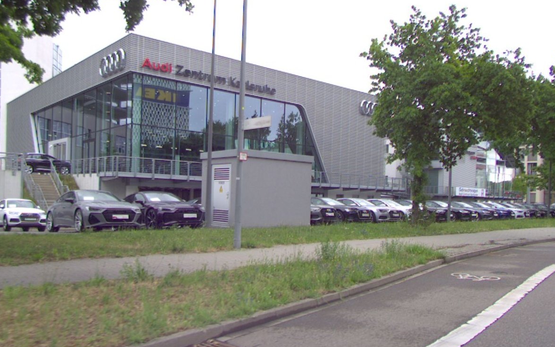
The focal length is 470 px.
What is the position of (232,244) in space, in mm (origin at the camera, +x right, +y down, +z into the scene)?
(-1130, 1704, 11548)

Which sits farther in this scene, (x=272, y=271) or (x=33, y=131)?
(x=33, y=131)

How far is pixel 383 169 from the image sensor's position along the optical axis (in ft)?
166

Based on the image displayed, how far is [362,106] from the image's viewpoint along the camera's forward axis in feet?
157

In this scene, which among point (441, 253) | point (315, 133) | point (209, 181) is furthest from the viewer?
point (315, 133)

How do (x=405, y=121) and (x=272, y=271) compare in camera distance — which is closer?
(x=272, y=271)

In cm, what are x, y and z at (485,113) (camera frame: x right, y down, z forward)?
(728, -202, 1778)

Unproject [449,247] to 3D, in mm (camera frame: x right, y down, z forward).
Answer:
(4826, 2039, 13951)

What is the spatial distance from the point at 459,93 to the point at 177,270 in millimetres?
14696

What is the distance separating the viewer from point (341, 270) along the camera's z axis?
8404 millimetres

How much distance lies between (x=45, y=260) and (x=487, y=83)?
54.9 ft

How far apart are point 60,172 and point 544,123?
32.1 metres

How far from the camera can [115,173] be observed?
28.2 metres

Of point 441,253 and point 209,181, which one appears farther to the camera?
point 209,181

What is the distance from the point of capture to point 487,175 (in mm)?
67497

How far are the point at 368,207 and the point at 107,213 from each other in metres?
13.8

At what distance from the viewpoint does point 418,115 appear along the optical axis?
18.2 metres

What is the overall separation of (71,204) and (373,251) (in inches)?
368

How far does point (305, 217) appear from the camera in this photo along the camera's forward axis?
1854cm

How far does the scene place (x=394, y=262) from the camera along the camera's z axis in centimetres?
992

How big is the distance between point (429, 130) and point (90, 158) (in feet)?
69.7

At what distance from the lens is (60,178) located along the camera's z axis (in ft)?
106

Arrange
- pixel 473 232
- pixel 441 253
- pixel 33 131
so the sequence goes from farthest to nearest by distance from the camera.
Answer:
pixel 33 131
pixel 473 232
pixel 441 253
